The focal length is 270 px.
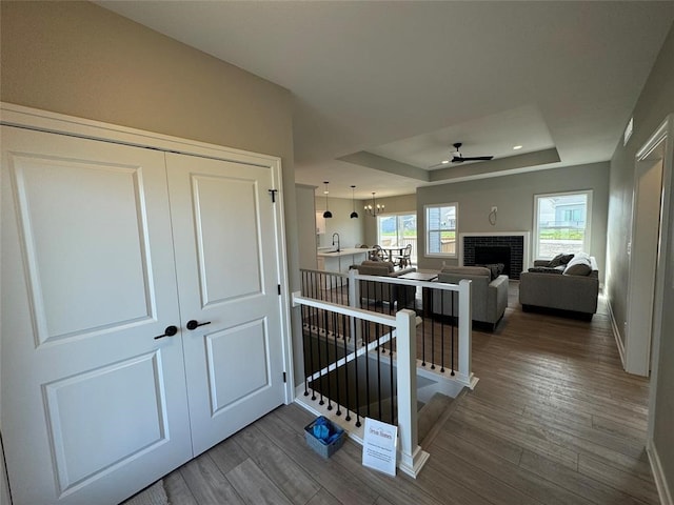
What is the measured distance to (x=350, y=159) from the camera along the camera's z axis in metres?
5.12

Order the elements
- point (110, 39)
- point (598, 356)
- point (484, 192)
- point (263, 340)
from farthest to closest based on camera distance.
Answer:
1. point (484, 192)
2. point (598, 356)
3. point (263, 340)
4. point (110, 39)

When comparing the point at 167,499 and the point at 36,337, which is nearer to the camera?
the point at 36,337

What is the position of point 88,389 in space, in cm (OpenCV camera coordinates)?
(-133, 74, 146)

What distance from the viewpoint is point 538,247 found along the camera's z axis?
266 inches

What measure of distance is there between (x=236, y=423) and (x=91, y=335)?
3.91 feet

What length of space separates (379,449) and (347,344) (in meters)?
1.90

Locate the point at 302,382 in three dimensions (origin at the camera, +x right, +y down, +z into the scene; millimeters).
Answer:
(-324, 1233, 2586)

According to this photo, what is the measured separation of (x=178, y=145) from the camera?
173 cm

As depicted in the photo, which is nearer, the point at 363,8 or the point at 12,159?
the point at 12,159

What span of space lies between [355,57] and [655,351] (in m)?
2.75

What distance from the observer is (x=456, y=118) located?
3072 mm

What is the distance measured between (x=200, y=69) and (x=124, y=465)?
8.22ft

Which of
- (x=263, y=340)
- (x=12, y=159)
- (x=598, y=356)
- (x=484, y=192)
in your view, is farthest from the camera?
(x=484, y=192)

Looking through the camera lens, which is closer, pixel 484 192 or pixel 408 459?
pixel 408 459

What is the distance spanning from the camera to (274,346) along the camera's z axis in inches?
90.9

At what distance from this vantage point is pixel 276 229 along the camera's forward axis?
2.26 m

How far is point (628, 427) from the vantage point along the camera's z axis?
6.54 ft

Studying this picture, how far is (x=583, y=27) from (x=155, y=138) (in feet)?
9.01

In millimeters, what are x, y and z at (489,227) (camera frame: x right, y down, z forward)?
(4114, -669, 7375)

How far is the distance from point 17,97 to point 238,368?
1.93 meters

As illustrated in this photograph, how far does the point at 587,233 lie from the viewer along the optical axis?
240 inches

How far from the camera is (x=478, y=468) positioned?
1.71 meters
